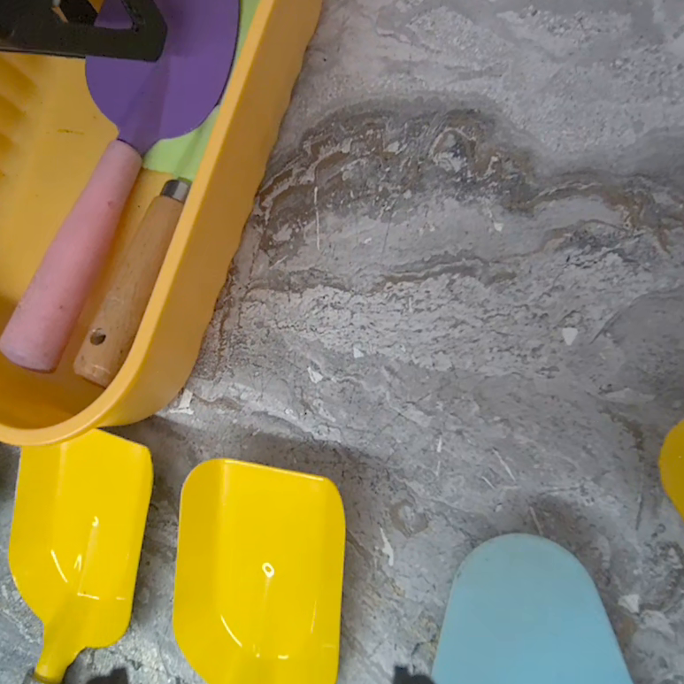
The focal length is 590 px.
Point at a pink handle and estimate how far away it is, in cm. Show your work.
Pixel: (46, 314)
Edge pixels: (21, 365), (126, 144)
Span in pixels = sqrt((126 - 21)**2 + (365 - 144)**2) = 245 px
True span ~ 10.5 cm
Depth = focal length * true span / span in pixels = 590 * 10.5 / 245 = 25.3 cm
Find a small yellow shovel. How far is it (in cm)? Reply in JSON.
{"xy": [81, 491], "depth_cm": 26.3}
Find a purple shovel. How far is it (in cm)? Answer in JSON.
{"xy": [158, 96], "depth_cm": 27.5}
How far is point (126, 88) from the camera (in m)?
0.282
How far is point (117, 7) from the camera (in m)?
0.255
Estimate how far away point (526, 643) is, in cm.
19.7
